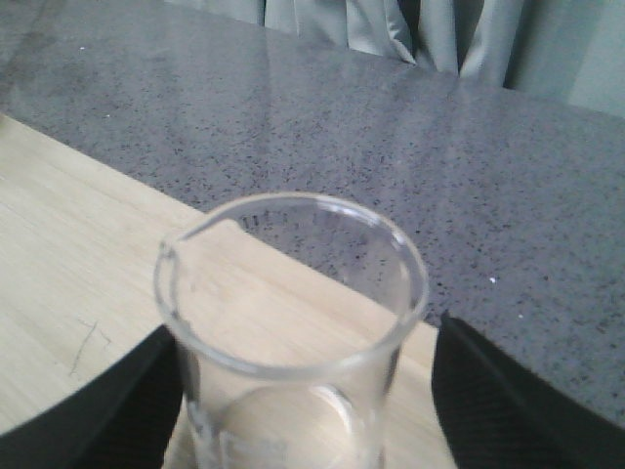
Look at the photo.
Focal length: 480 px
Which is at a greater distance from the camera, point (376, 148) or point (365, 326)? Answer in JSON. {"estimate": "point (376, 148)"}
Relative to the camera, is point (163, 265) nearer than point (275, 344)? Answer in JSON. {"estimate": false}
For this image, determine the depth of point (409, 176). Measure in cm. Answer in JSON. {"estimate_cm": 28.4}
